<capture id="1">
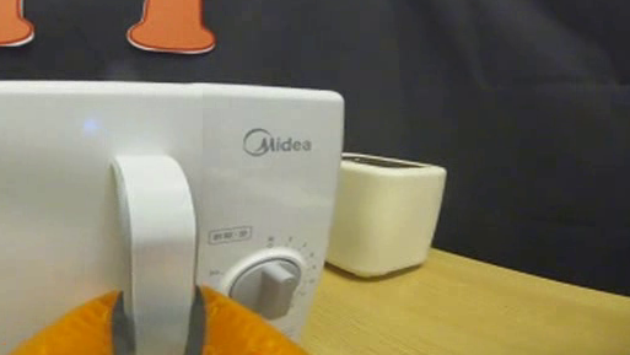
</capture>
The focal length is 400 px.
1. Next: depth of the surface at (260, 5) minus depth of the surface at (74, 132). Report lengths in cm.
~63.6 cm
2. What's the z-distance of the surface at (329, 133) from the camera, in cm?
~19.1 cm
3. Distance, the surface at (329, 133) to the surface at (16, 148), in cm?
~13.9 cm
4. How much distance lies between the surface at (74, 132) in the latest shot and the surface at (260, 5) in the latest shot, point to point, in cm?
~74.5 cm
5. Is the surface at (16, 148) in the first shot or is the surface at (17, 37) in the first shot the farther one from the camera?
the surface at (17, 37) in the first shot
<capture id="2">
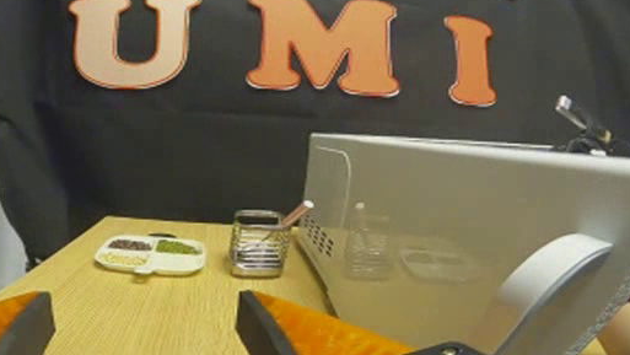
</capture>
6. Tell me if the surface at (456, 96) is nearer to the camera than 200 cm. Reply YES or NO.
YES
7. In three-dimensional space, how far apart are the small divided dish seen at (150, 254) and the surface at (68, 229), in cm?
~57.9 cm
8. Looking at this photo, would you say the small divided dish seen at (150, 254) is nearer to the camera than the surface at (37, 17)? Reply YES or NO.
YES
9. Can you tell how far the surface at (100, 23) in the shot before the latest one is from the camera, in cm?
~54.3 cm
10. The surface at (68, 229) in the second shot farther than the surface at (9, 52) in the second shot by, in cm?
~17.1 cm
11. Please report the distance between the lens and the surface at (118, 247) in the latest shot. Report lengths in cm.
~54.1 cm
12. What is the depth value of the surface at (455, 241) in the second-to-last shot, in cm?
~74.8 cm
